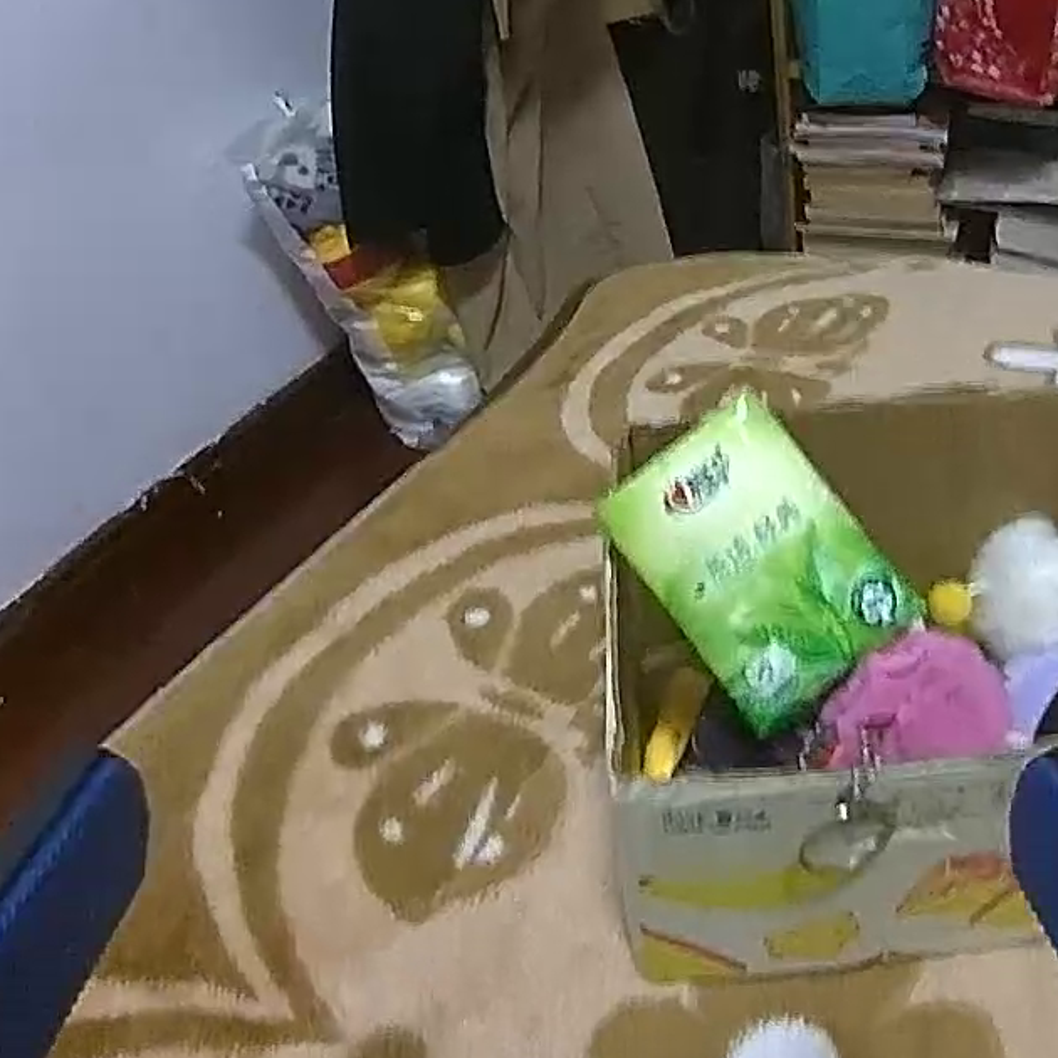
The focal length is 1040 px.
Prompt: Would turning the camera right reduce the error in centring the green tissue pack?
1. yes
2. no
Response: 1.

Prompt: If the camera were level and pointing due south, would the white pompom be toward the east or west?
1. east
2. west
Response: 2.

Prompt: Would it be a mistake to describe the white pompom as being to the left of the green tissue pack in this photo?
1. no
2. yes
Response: 2.

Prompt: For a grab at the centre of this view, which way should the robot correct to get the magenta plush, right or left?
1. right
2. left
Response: 1.

